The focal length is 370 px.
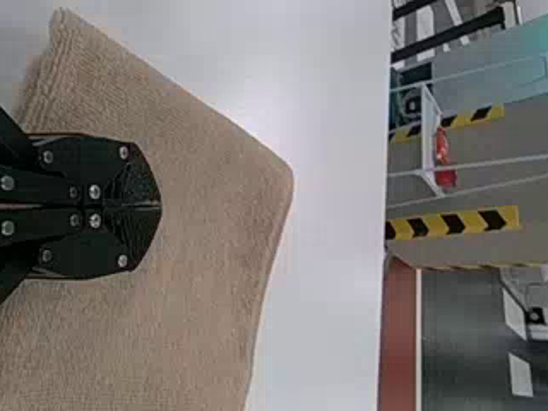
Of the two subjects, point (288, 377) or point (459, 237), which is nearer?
point (288, 377)

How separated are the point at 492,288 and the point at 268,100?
5678 millimetres

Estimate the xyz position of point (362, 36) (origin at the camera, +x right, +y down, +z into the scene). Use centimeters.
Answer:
(12.6, -24.1, 52.5)

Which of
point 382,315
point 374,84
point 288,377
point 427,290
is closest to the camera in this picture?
point 288,377

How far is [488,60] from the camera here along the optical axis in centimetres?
218.6

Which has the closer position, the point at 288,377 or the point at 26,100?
the point at 26,100

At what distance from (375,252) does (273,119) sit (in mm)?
222

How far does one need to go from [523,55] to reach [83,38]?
8.243ft

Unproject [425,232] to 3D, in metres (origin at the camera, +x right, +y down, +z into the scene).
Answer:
(0.851, 0.149, 2.058)

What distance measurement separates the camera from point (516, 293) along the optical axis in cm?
637.0

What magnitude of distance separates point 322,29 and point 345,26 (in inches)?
2.56

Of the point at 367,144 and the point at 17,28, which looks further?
the point at 367,144

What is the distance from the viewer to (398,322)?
8.243 feet

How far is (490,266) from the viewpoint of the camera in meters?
2.39

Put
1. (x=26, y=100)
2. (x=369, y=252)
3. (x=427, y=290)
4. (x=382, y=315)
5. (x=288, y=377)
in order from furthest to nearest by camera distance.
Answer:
(x=427, y=290), (x=382, y=315), (x=369, y=252), (x=288, y=377), (x=26, y=100)

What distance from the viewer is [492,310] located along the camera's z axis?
4.77 m

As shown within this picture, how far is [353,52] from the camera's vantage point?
49.8cm

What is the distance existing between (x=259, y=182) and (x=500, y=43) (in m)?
2.52

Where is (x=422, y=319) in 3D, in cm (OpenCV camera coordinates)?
(114.3, 87.8, 282.5)

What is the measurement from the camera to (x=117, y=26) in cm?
23.8

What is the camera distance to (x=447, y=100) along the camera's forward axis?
2247mm

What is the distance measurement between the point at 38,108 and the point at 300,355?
0.27 meters

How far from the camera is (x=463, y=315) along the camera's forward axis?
11.948 ft
